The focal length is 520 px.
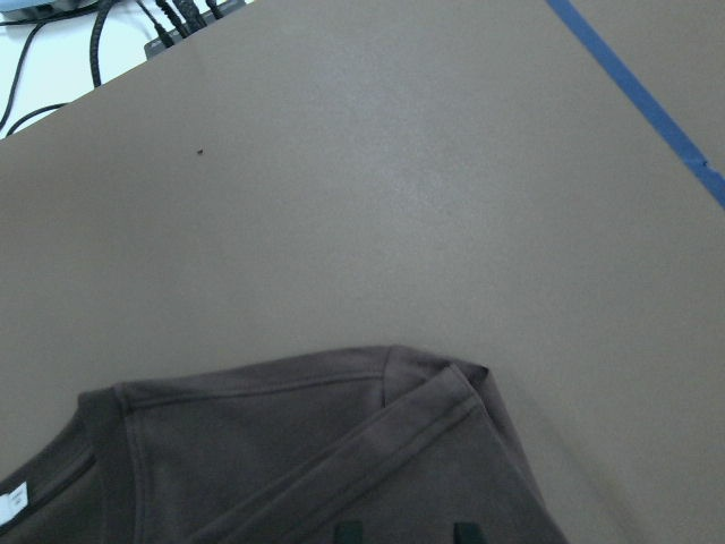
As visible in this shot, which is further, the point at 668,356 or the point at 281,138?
the point at 281,138

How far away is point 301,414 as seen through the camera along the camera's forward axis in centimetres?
24.2

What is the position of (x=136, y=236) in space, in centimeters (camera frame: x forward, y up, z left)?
(28.7, 1.9, 12.4)

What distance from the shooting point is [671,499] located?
0.214 meters

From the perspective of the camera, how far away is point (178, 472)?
0.798 ft

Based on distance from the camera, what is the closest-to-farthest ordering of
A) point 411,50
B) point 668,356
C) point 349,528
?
1. point 349,528
2. point 668,356
3. point 411,50

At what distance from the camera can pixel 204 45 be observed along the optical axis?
0.321m

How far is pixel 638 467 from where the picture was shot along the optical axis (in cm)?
21.9

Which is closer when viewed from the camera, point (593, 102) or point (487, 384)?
point (487, 384)

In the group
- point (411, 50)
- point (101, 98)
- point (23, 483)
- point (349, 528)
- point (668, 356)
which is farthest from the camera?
point (101, 98)

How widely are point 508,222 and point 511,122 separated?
5.7 cm

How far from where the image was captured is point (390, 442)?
0.230 metres

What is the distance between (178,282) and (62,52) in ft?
1.096

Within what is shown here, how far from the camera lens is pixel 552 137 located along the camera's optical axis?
270 mm

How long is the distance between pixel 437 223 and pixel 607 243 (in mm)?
81

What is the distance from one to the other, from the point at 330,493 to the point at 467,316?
10.1 centimetres

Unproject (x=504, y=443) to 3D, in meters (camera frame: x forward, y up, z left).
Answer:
(0.228, -0.075, -0.061)

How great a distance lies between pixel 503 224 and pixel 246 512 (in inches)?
7.08

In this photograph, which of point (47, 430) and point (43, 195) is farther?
point (43, 195)

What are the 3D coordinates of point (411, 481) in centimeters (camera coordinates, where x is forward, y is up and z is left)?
(22.5, -9.0, -2.1)

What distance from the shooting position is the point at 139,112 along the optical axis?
312 mm

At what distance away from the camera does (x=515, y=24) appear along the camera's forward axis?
294 mm

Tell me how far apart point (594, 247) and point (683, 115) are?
8.6 cm
